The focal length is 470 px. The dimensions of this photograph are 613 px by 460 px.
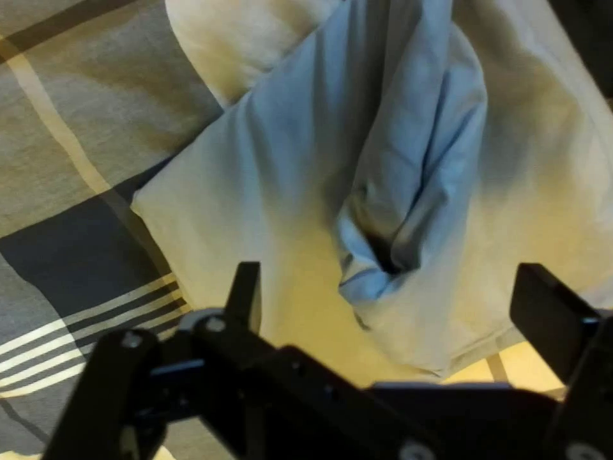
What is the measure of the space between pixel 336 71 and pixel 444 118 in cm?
5.0

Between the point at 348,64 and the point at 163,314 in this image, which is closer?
the point at 348,64

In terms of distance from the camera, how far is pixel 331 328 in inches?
9.89

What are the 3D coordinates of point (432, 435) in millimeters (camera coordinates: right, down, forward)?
(20, 32, 74)

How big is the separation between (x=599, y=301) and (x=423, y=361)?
101 mm

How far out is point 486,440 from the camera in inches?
3.24

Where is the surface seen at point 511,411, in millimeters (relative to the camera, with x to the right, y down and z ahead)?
(39, 34, 89)

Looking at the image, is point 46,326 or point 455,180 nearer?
point 455,180

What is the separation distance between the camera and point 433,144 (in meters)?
0.183

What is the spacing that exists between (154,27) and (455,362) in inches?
9.31

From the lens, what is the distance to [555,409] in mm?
80

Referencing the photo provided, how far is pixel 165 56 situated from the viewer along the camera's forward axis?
217 mm

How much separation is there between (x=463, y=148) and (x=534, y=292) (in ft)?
0.206

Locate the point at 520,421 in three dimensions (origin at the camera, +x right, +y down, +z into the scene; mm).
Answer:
(39, 35, 87)

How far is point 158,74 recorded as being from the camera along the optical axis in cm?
22.1

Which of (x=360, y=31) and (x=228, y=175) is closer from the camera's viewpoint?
(x=360, y=31)

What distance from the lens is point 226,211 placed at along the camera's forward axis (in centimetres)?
22.7

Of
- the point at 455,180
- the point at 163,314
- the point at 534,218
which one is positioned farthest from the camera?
the point at 163,314

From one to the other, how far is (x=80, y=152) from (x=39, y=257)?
0.074 m

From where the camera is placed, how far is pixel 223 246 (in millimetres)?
234

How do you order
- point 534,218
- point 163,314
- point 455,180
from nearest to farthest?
point 455,180
point 534,218
point 163,314

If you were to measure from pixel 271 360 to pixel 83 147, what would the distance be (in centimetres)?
19.1

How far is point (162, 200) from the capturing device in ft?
0.763
